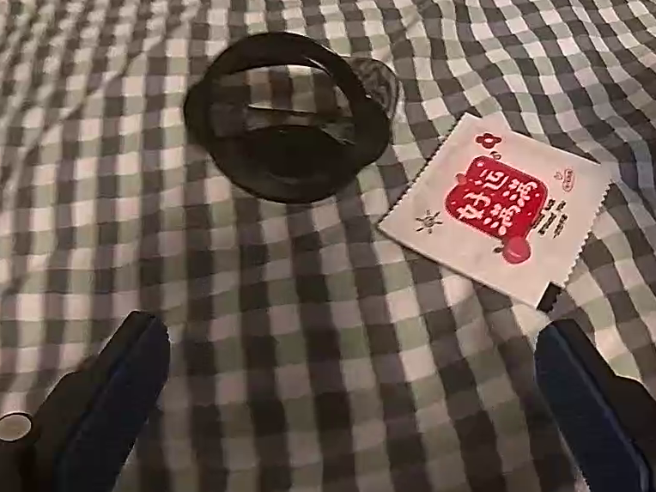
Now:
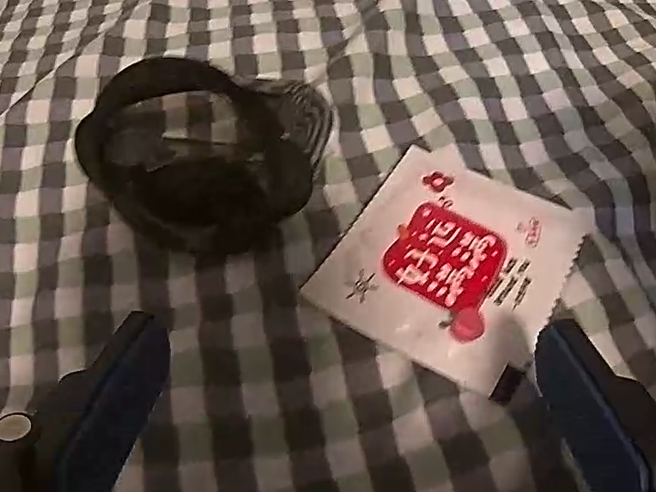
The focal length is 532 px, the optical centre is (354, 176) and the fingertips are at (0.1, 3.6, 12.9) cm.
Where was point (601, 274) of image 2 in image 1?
[625, 214]
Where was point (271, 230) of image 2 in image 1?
[351, 180]
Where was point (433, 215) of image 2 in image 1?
[485, 166]
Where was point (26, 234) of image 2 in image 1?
[128, 189]
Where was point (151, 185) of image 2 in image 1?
[250, 142]
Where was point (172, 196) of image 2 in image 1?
[267, 152]
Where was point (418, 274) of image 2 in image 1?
[475, 211]
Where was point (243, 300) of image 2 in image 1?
[329, 236]
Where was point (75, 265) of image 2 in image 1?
[177, 213]
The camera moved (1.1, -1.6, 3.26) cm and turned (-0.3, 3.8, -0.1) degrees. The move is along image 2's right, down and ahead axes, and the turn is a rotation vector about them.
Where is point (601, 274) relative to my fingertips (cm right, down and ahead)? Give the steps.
In image 1: (625, 214)
Lens distortion: noticeable, but triangulation still works here
Without the rotation = (625, 214) rotated by (0.3, -3.8, 0.1) degrees = (582, 211)
Parallax in y = 211 − 274 = -63 px
Pixels from centre = 211 − 176 = 35 px
Depth = (focal length × move down − pixels from centre × move ahead) ÷ parallax = (532 × (-1.6) − 35 × 3.26) ÷ (-63) = (-851.2 − 114.1) ÷ (-63) = -965.3 ÷ (-63) = 15.3 cm
Right of the camera ≈ 7.8 cm
Down from the camera ≈ 3.1 cm
From the fingertips = (right, down, depth) − fingertips = (7.8, 3.1, 15.3) − (0.1, 3.6, 12.9) = (7.7, -0.5, 2.4) cm
Between the fingers? no
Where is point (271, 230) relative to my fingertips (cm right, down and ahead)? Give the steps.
In image 1: (351, 180)
Lens distortion: small
Without the rotation = (351, 180) rotated by (0.3, -3.8, 0.1) degrees = (316, 177)
Parallax in y = 177 − 230 = -53 px
Pixels from centre = 177 − 176 = 1 px
Depth = (focal length × move down − pixels from centre × move ahead) ÷ parallax = (532 × (-1.6) − 1 × 3.26) ÷ (-53) = (-851.2 − 3.26) ÷ (-53) = -854.46 ÷ (-53) = 16.1 cm
Right of the camera = (x − centre x) × depth ÷ focal length = (271 − 354) × 16.1 ÷ 532 = -2.5 cm
Down from the camera = (y − centre y) × depth ÷ focal length = (230 − 176) × 16.1 ÷ 532 = 1.6 cm
From the fingertips = (right, down, depth) − fingertips = (-2.5, 1.6, 16.1) − (0.1, 3.6, 12.9) = (-2.6, -2.0, 3.2) cm
Between the fingers? no
